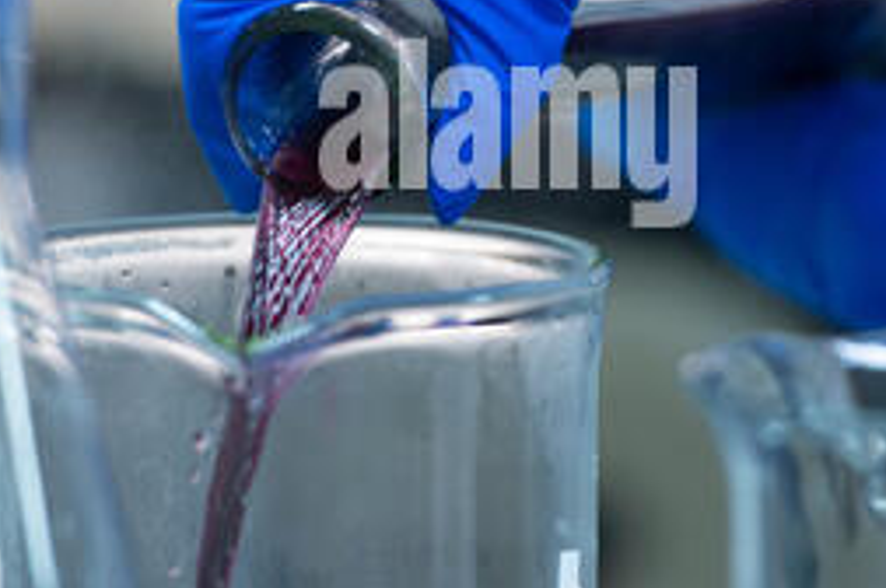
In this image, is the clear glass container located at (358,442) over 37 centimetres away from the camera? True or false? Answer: true
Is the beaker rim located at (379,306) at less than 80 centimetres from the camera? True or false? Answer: true
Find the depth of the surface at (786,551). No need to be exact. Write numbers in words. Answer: forty-five centimetres
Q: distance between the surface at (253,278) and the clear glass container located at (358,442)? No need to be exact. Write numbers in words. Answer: eight centimetres
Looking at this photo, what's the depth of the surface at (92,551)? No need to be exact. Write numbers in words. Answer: forty-seven centimetres
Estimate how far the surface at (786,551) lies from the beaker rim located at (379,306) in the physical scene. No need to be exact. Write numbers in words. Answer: eight centimetres
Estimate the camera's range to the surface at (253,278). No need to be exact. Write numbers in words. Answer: fifty-four centimetres
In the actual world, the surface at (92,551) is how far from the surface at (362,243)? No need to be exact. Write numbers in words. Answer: eleven centimetres
